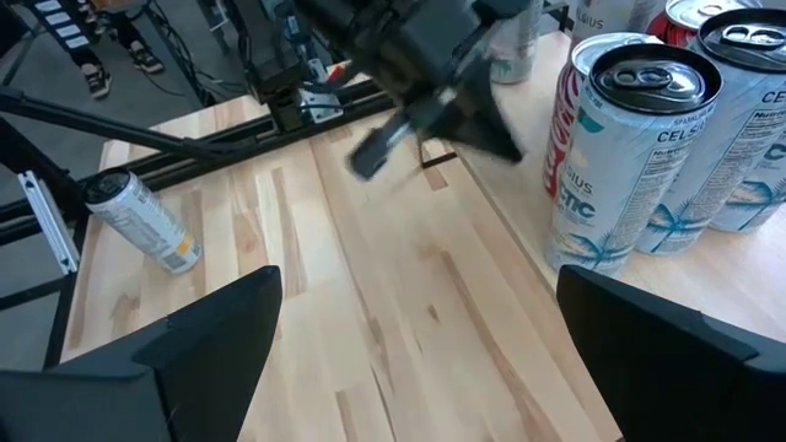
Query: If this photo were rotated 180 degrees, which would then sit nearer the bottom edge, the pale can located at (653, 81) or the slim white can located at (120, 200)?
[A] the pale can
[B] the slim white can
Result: A
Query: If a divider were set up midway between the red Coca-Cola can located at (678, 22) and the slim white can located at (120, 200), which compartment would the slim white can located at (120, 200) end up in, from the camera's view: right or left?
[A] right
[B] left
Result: B
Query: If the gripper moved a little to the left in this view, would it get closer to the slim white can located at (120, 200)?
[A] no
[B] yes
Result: B
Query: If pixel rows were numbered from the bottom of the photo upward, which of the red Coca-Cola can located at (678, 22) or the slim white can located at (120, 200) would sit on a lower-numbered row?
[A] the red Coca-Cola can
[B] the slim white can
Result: B
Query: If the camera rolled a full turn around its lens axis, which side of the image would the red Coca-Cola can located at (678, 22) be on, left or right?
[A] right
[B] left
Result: A
